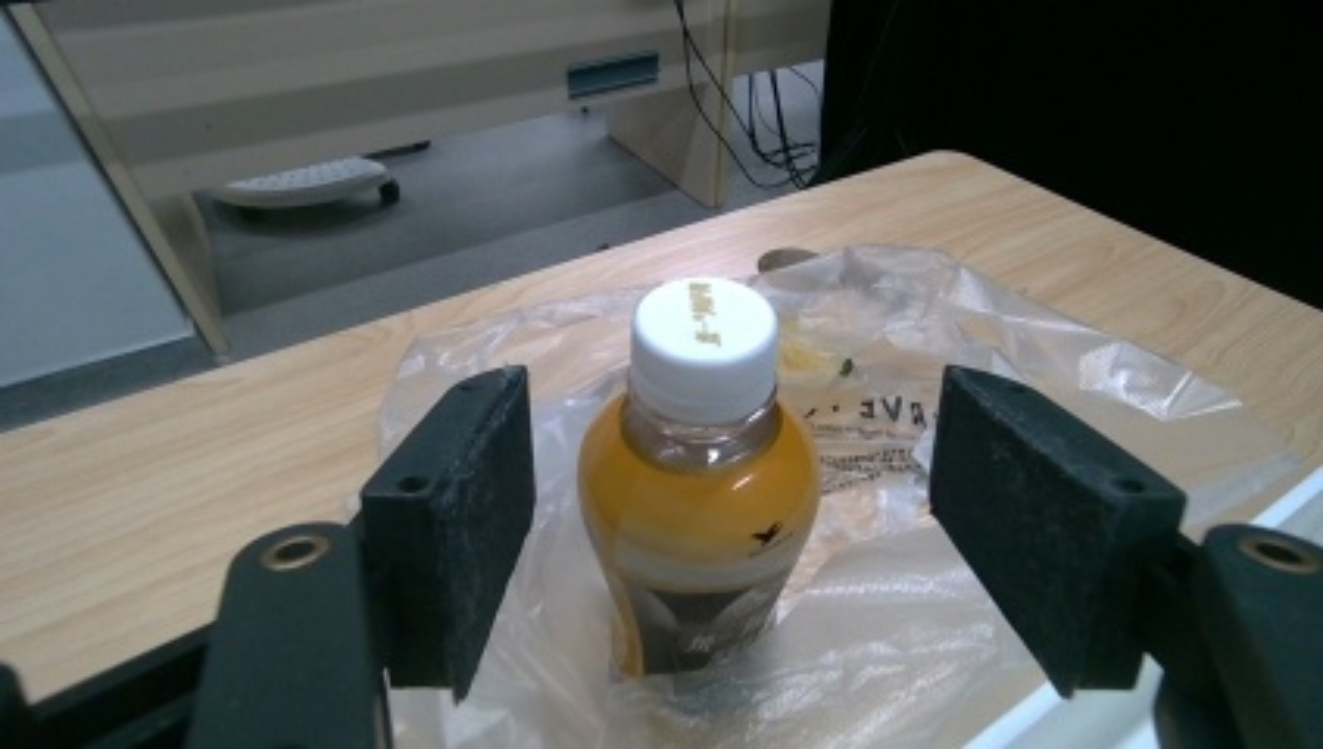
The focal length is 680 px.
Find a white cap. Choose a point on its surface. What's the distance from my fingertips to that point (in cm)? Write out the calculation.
Where the fingertips would meet: pixel (720, 419), depth: about 11.4 cm
White cap: pixel (703, 319), depth: about 13.5 cm
Ahead = object depth - fingertip depth = 13.5 - 11.4 = 2.1 cm
Right of the fingertips: about -0.1 cm
Down from the fingertips: about -1.8 cm
Straight-line distance = sqrt(ahead^2 + right^2 + down^2) = sqrt(2.1^2 + (-0.1)^2 + (-1.8)^2) = 2.8 cm
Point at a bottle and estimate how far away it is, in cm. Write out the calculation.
Position in the image: (697, 454)
Edges: (582, 498), (814, 447)
Span in pixels = sqrt((814 - 582)^2 + (498 - 447)^2) = 238 px
Real span: about 5.4 cm
Distance = focal length * real span / span in pixels = 680 * 5.4 / 238 = 15.4 cm
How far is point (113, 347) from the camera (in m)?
1.210
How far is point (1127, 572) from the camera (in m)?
0.069
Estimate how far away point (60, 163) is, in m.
1.018
